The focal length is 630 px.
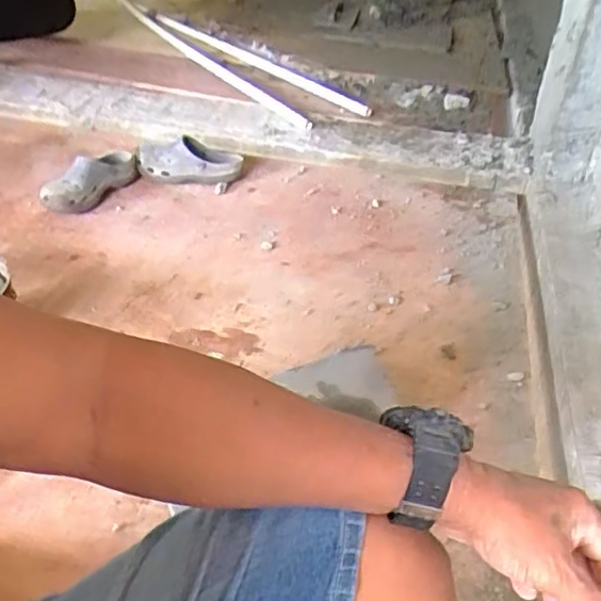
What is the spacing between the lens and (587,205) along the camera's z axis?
1.389 m

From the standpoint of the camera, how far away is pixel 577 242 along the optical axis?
125.9cm

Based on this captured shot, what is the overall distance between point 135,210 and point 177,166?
0.511ft

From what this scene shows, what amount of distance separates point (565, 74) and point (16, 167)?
1.244 meters

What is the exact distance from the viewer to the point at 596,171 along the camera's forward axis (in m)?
1.353

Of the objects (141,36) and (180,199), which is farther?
(141,36)

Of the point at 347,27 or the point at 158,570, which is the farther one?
the point at 347,27

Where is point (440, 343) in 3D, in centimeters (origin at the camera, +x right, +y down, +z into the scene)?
(22.4, 6.9, 100.9)

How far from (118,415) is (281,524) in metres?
0.119

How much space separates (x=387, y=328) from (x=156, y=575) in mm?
744

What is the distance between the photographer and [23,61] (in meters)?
1.848

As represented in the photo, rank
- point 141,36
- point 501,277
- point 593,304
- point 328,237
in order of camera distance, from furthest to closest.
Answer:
point 141,36
point 328,237
point 501,277
point 593,304

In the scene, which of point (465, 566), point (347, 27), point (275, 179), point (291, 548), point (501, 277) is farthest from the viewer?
point (347, 27)

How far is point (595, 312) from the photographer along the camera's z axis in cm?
105.1

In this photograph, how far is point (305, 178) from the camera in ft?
4.999

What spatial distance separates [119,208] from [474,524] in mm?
1104

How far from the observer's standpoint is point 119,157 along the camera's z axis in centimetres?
139.6

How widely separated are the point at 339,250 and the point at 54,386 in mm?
970

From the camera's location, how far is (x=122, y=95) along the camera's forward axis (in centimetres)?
177.7

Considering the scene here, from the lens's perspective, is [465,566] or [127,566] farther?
[465,566]

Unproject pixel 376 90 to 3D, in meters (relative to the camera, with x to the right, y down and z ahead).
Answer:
(0.255, -0.704, 2.107)

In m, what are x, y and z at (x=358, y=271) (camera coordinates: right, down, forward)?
(0.110, -0.055, 1.190)

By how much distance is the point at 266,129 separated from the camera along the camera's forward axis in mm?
1655
